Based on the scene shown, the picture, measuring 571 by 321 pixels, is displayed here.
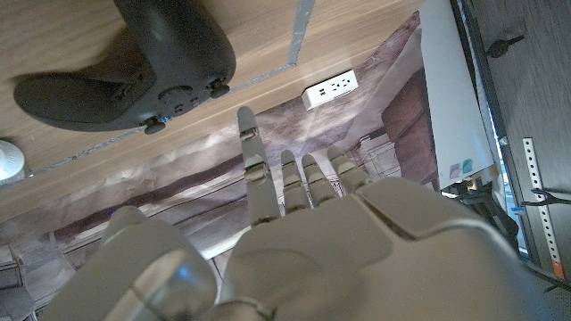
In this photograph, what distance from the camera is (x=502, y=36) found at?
3.899 ft

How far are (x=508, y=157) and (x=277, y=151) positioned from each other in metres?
1.850

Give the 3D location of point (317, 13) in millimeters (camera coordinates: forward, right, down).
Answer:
(212, 38, -147)

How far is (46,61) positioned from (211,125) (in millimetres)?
368

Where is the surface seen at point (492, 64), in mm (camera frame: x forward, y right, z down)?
(1300, 1377, -601)

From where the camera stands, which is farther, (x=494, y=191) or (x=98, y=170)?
(x=494, y=191)

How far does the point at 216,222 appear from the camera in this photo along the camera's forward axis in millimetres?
586

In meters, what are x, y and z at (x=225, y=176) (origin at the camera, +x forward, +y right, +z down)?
(0.620, -0.173, 0.034)

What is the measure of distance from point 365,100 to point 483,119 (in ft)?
4.862

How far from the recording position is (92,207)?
1.873 feet

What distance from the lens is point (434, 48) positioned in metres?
1.392

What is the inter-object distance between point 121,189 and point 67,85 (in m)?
0.545

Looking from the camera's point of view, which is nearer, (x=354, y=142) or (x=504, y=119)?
(x=354, y=142)

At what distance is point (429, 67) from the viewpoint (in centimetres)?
140.2

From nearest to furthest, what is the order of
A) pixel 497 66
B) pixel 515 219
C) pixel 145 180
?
pixel 145 180
pixel 497 66
pixel 515 219

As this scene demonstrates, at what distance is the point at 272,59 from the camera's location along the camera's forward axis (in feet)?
0.895

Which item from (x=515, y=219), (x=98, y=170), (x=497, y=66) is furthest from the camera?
(x=515, y=219)

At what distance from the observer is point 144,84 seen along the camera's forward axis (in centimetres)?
12.9

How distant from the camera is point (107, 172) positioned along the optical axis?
1.707 feet

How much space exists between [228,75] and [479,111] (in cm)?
199.3

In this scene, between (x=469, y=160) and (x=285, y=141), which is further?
(x=469, y=160)

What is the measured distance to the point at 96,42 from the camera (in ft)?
0.439

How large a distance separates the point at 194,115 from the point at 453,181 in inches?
73.83
